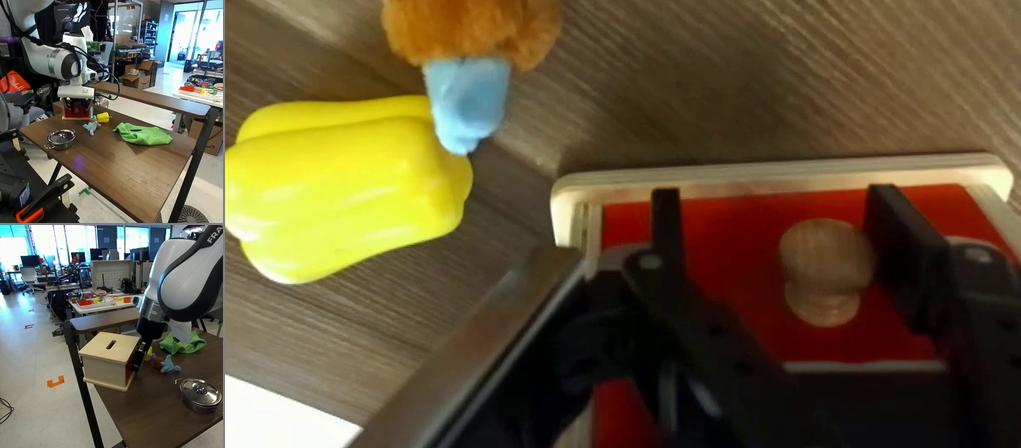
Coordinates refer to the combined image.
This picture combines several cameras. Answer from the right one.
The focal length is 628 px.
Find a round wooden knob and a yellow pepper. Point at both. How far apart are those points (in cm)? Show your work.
Round wooden knob: at (825, 269), depth ≈ 15.5 cm
Yellow pepper: at (343, 186), depth ≈ 16.2 cm
Gap across the image ≈ 12.4 cm
Depth gap = 16.2 - 15.5 = 0.7 cm
Distance = √(gap across the image² + depth gap²) = √(12.4² + 0.7²) = 12.4 cm
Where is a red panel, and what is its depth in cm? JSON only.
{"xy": [737, 233], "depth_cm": 18.4}
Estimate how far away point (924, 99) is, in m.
0.196
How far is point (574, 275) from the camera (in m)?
0.117
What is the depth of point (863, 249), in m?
0.161
